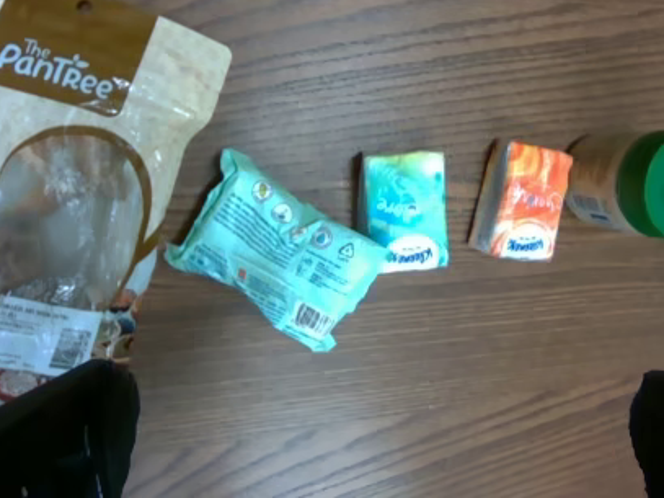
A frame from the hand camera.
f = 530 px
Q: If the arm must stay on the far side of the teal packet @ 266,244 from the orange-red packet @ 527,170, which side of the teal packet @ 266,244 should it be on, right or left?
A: left
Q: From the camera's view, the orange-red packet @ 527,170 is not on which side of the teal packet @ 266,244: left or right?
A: left
